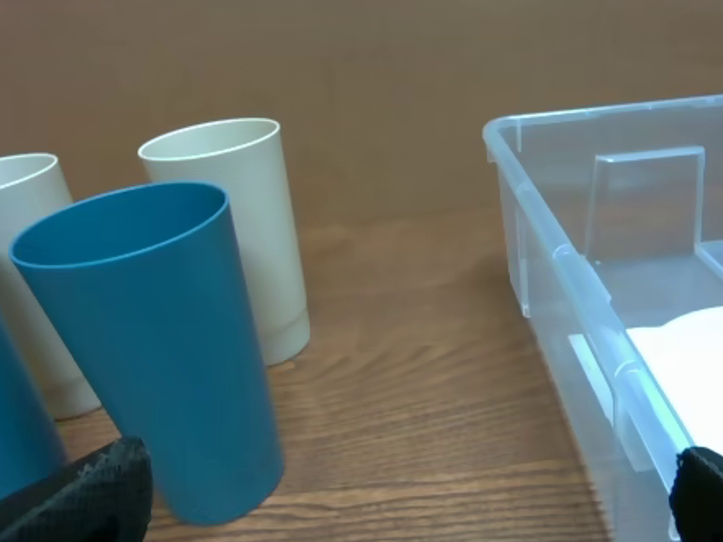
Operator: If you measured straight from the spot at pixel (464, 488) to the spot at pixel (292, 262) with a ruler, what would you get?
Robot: 0.195 m.
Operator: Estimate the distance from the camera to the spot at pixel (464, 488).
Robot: 0.283 m.
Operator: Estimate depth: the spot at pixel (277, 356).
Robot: 0.406 m.
